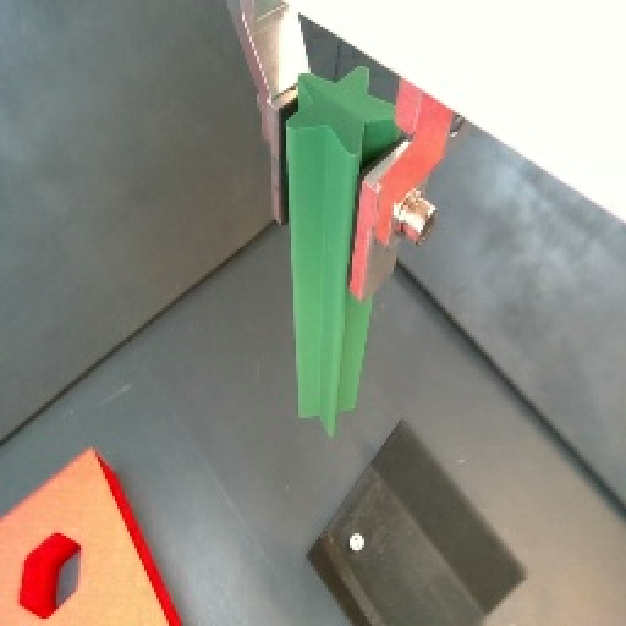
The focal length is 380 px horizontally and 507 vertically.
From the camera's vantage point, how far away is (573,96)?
6.3cm

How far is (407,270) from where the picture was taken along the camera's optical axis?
415 mm

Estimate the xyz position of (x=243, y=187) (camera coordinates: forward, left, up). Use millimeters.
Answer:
(392, 64, 99)

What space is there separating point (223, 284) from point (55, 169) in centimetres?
15.8

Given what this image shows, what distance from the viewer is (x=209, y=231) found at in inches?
14.83

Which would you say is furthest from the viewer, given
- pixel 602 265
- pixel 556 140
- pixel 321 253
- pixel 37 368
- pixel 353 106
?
pixel 602 265

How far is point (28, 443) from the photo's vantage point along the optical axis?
305mm

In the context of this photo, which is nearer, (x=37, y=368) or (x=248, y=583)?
(x=248, y=583)

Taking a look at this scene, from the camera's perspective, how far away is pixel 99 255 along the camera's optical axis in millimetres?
322

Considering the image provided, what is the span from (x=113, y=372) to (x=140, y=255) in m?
0.082

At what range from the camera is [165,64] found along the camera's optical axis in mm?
333

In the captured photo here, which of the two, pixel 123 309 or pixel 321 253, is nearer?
pixel 321 253

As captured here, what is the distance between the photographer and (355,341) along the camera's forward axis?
18.1 cm

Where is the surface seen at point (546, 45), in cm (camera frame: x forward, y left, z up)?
(6.4, -4.1, 3.4)

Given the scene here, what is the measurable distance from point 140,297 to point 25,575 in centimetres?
17.6

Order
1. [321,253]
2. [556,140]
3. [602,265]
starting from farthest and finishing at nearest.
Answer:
[602,265] → [321,253] → [556,140]

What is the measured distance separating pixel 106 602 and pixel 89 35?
308 millimetres

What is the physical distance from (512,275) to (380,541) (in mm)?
225

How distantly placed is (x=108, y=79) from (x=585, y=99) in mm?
344

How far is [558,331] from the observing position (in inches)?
13.81

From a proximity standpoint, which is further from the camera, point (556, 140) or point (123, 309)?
point (123, 309)

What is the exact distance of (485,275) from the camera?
37.8cm

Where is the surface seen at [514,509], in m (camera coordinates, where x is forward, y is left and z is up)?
(0.330, -0.182, -0.127)
